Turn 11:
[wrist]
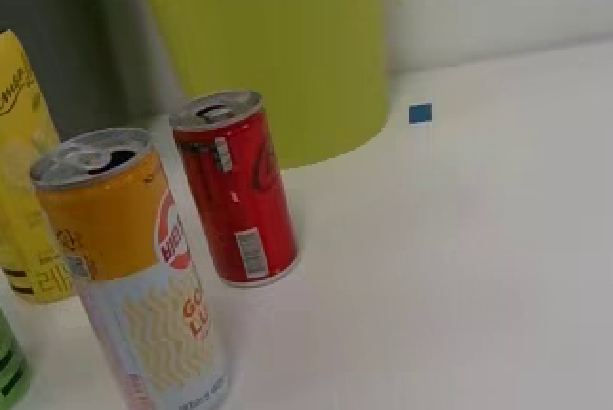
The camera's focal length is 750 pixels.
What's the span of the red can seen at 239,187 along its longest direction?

113 mm

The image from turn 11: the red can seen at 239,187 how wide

51 mm

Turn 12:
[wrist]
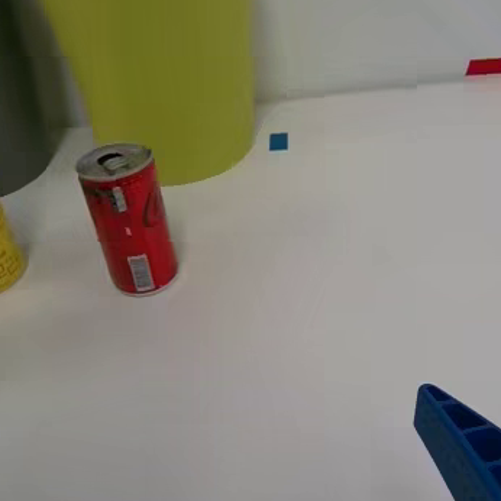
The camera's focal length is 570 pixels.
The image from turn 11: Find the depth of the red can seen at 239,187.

409 mm

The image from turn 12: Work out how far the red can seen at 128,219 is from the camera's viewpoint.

382 mm

